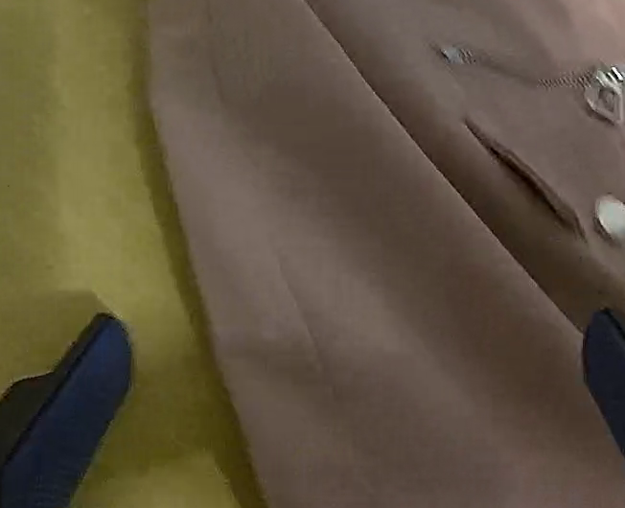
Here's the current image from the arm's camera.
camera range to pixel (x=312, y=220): 13.1 centimetres.
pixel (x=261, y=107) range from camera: 14.1 centimetres.
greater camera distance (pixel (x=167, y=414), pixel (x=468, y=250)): Pixel (x=468, y=250).
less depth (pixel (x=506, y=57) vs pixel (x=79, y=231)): Pixel (x=79, y=231).
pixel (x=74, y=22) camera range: 13.7 centimetres.
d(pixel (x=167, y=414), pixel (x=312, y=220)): 5.3 centimetres.
